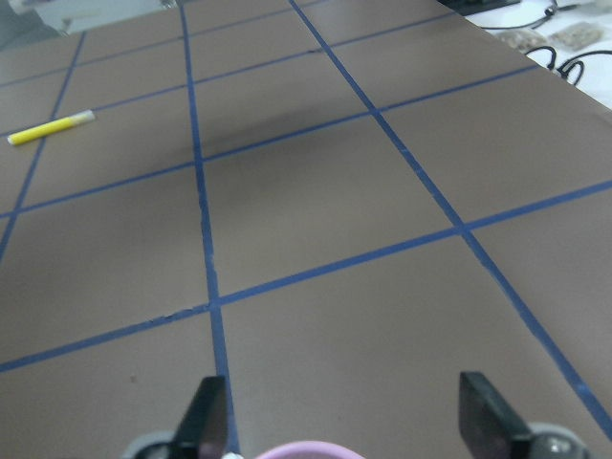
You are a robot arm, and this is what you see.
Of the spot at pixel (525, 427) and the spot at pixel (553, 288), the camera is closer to the spot at pixel (525, 427).
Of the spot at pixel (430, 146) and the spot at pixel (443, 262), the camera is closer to the spot at pixel (443, 262).
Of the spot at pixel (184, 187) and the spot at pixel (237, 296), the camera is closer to the spot at pixel (237, 296).
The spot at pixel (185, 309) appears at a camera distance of 40.6 centimeters.
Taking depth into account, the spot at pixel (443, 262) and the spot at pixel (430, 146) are 17.3 centimeters apart.
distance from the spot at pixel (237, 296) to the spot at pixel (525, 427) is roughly 31.5 centimeters
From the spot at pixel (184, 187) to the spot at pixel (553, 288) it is 40.5 centimeters.
